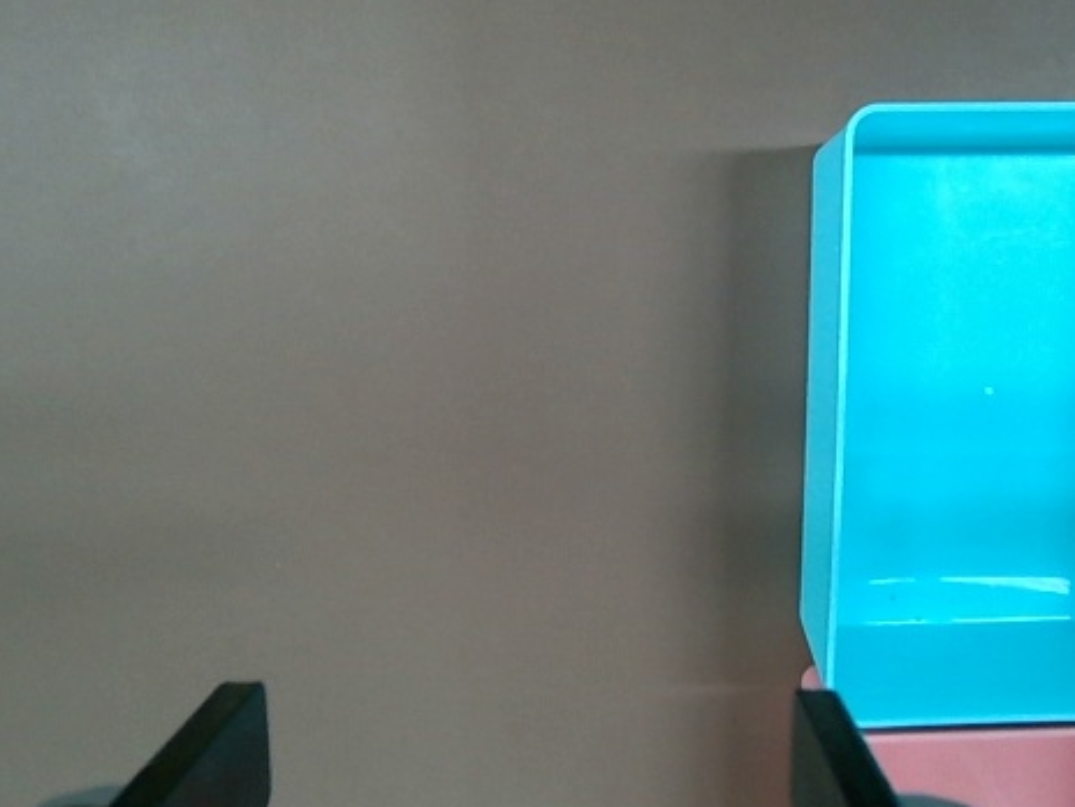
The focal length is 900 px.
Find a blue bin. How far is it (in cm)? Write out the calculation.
Pixel: (823, 402)
Opposite edges: (1065, 103), (1065, 724)
Size in pixels = 724 - 103 = 621 px
Physical size: about 31.8 cm
Distance = focal length * physical size / size in pixels = 900 * 31.8 / 621 = 46.1 cm
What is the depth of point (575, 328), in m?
0.532
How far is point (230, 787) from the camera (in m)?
0.134
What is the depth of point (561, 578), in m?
0.560
